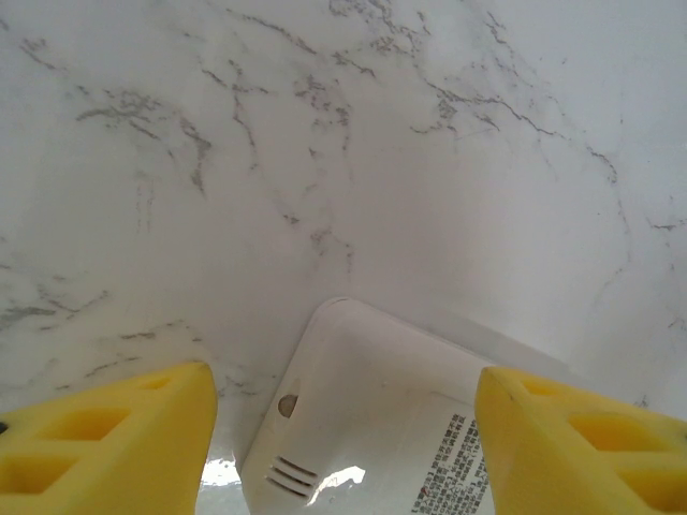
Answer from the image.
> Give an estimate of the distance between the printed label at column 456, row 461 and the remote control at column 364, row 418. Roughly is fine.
It's about 3 cm.
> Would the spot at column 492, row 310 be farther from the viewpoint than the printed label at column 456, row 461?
yes
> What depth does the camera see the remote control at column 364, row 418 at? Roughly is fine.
9 cm from the camera.
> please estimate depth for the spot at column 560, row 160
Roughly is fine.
The camera is 13 cm from the spot at column 560, row 160.
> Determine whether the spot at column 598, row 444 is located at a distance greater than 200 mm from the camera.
no
